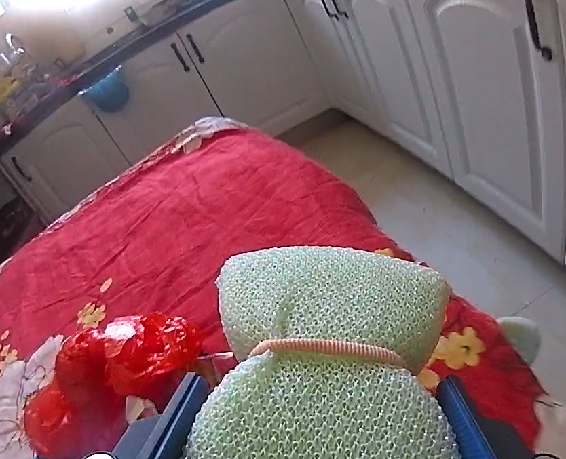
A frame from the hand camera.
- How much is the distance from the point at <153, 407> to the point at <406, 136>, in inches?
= 45.4
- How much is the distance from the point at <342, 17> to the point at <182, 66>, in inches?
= 25.5
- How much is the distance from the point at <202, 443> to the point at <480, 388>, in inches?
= 5.3
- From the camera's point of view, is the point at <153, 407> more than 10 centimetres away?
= yes
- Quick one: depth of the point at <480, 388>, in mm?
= 163
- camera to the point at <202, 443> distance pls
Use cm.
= 8.8
